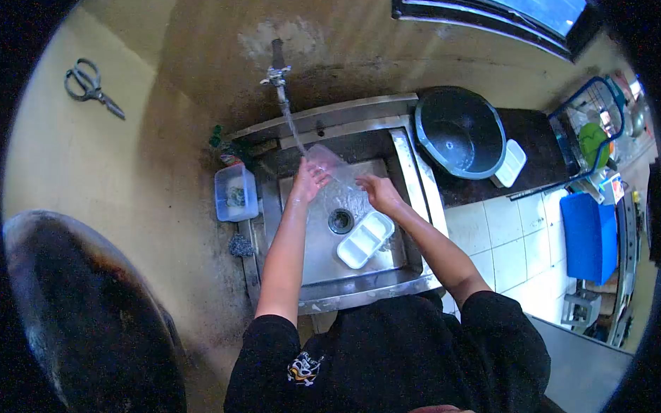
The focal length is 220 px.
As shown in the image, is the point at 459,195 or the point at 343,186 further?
the point at 343,186

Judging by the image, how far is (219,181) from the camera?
630mm

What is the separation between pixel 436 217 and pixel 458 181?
0.775ft

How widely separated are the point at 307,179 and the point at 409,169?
35.0 cm

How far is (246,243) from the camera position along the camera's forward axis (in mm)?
647

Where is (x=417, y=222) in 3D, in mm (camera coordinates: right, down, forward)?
(195, 35, 454)

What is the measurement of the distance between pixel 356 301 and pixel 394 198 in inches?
12.83

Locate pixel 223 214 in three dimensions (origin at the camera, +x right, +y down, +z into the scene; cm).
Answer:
(-33.8, 2.3, 62.7)

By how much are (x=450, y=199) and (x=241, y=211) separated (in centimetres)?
75.8

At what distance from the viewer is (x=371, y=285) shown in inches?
34.21

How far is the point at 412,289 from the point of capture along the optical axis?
0.592 meters

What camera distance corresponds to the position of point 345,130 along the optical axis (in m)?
0.720

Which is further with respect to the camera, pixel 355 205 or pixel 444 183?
pixel 355 205

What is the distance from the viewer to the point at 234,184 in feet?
2.235

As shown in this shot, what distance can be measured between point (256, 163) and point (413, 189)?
0.521 meters

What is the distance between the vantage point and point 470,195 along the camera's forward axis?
2.513ft

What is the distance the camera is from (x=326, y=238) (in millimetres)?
878

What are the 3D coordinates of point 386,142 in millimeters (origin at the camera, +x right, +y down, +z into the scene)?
(215, -248, 788)

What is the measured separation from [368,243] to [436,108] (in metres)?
0.593

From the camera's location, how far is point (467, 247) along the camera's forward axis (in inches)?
50.02
